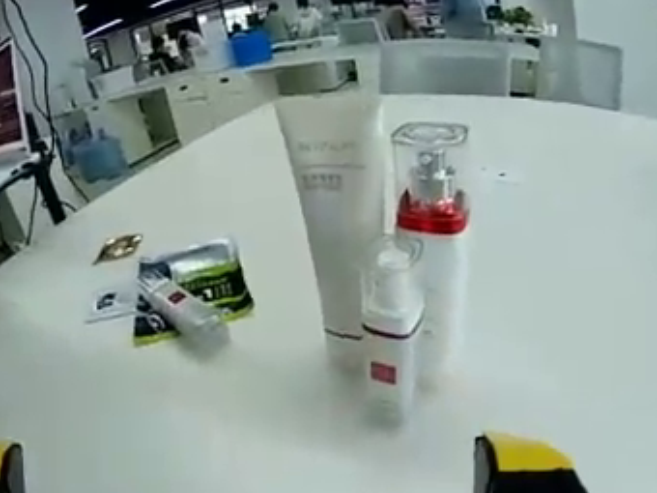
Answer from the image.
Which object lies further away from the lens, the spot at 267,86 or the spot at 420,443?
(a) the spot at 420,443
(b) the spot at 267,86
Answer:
b
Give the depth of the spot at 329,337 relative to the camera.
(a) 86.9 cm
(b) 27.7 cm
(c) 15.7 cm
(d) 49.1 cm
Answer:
b
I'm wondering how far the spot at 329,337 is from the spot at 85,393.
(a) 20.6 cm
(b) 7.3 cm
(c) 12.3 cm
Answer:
a
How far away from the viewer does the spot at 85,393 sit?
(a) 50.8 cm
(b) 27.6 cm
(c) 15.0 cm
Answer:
b
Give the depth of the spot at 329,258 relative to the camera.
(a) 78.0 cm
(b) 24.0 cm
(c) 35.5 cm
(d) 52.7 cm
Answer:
b
